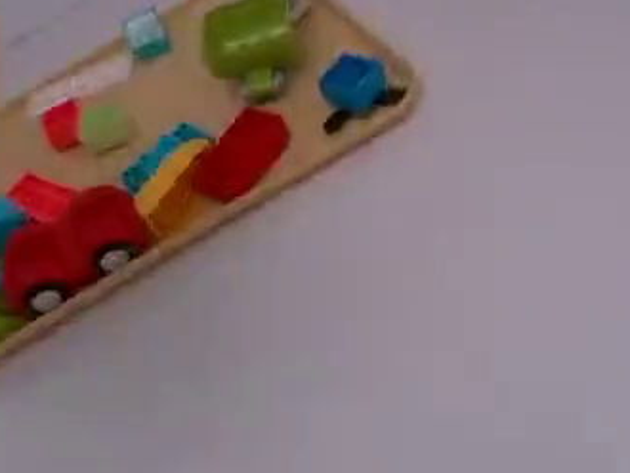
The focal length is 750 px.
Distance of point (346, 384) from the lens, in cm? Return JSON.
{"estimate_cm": 37.0}
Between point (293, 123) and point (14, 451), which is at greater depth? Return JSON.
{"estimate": "point (293, 123)"}
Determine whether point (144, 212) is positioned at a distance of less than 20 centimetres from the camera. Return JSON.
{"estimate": false}
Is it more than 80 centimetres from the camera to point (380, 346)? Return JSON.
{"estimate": false}
